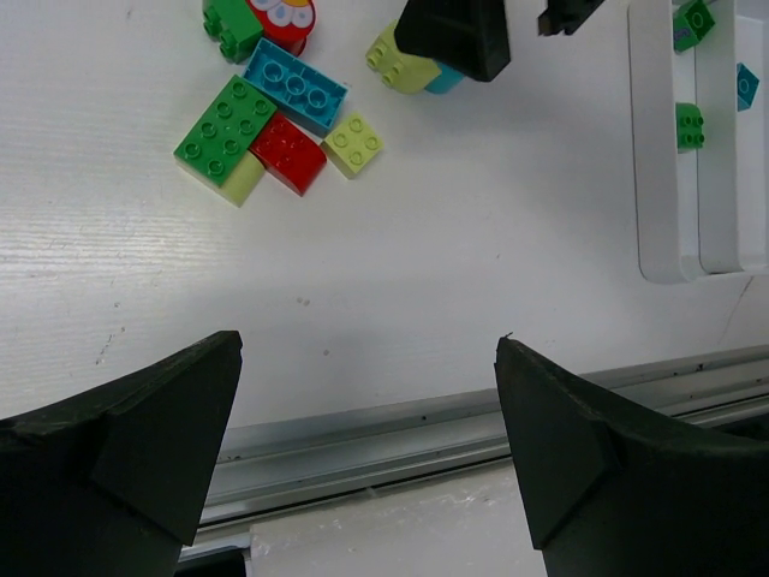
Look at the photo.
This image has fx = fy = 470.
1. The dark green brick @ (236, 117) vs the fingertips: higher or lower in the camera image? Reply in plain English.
In the camera image, the dark green brick @ (236, 117) appears higher than the fingertips.
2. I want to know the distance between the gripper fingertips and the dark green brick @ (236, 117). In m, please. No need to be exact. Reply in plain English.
The dark green brick @ (236, 117) is 0.21 metres away.
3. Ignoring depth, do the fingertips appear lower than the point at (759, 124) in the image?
Yes.
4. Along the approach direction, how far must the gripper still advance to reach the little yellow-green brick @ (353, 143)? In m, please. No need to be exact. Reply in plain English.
About 0.20 metres.
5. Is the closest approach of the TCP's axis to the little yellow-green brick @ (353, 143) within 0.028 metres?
no
